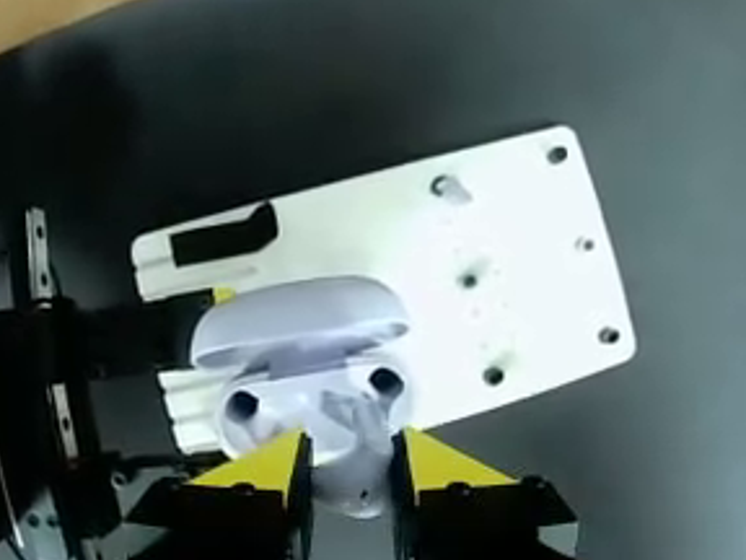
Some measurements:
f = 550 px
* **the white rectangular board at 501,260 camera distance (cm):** 33.2
